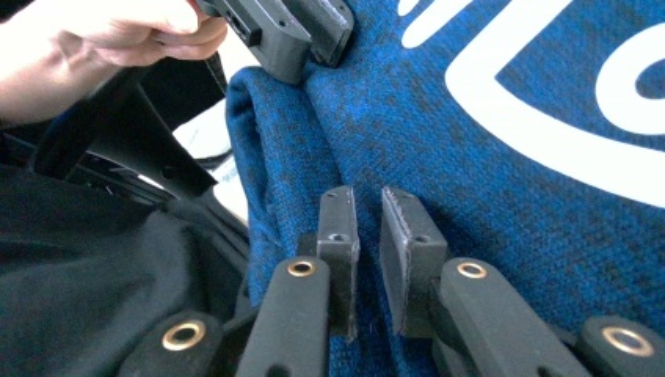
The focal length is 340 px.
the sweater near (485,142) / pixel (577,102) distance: 2.8 centimeters.
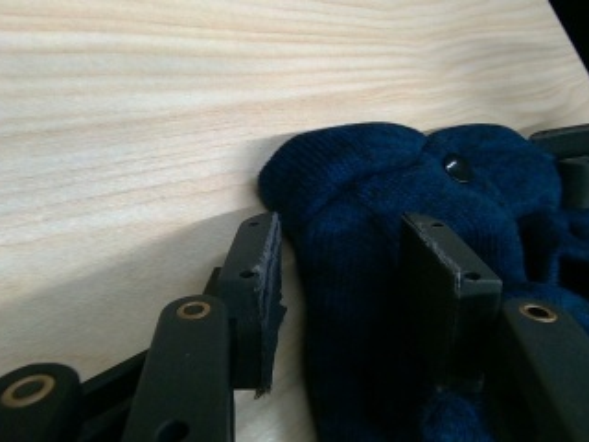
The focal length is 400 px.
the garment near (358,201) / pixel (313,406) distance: 5.7 centimeters.
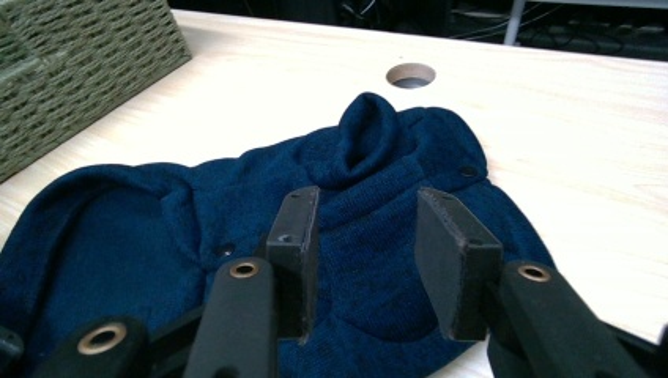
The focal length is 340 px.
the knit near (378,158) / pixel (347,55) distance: 20.4 centimeters.
